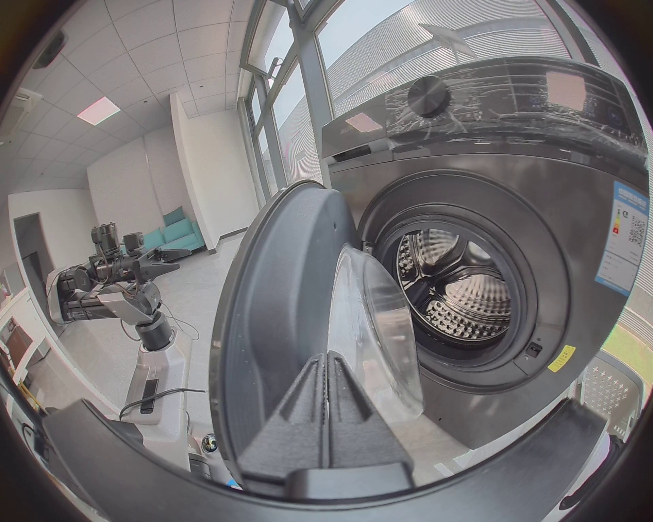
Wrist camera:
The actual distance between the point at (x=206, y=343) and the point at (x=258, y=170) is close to 3.516 m.
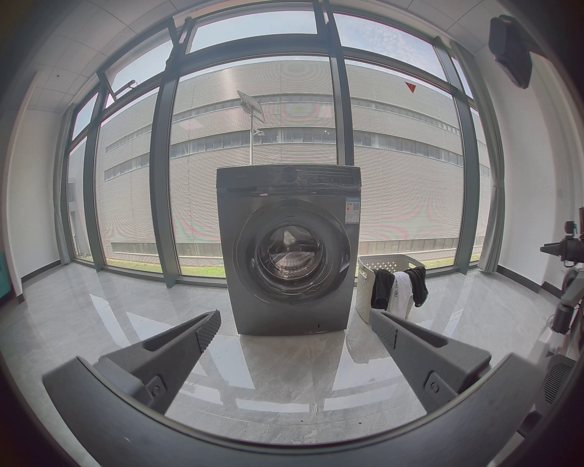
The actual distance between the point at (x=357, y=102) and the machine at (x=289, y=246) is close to 1.239 m.
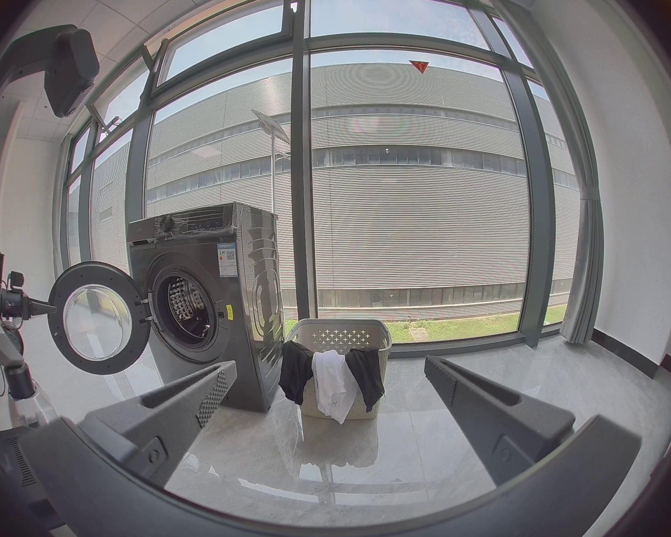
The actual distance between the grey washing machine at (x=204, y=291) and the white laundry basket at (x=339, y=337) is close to 0.590 m.
